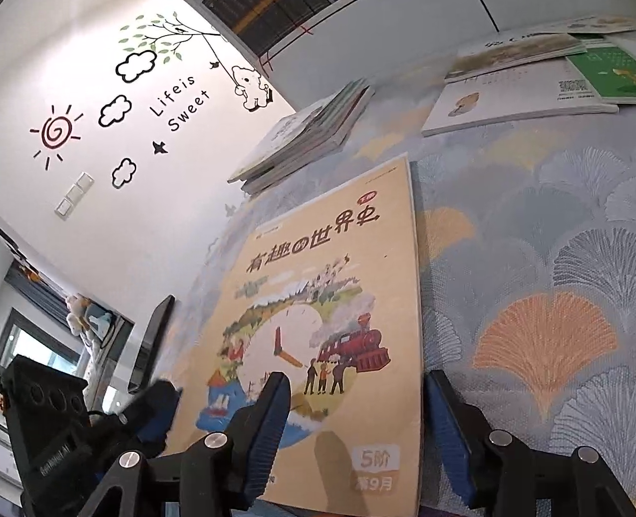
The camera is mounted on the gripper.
**Question:** How far back from the lens is the patterned bedspread at (601, 257) in cm? Just the number.
**Answer:** 8.1

**Question:** Of the spot at (198, 73) and the spot at (405, 201), which one is farther from the camera?
**Answer:** spot at (198, 73)

**Question:** How far away does the spot at (173, 274) sit from the point where this was shot in cm? Just the number.
**Answer:** 150.2

**Question:** What's the straight distance from the patterned bedspread at (601, 257) over to the spot at (356, 399) in cm? Just the number.
**Answer:** 11.7

**Question:** From where this photo was taken, how far away is the spot at (474, 309) in cm? Just the number.
**Answer:** 11.0

**Question:** Given 6cm, is the spot at (358, 490) nearer the camera than that? (Y/N)
**Answer:** N.

**Question:** Tell me how far into the scene the spot at (356, 399) sits, measured from the camera. I need it in cm. Just the number.
**Answer:** 11.7

